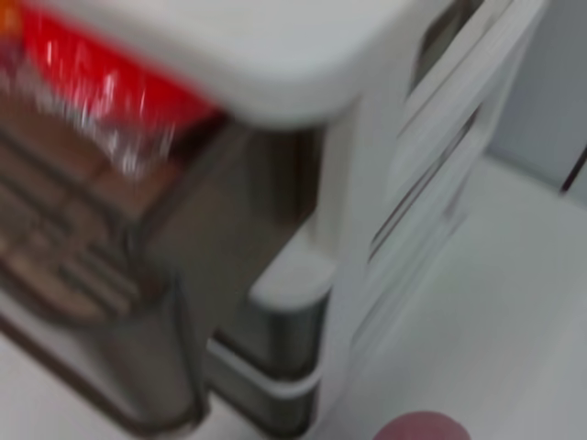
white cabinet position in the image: 367,182
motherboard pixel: no motherboard in this image
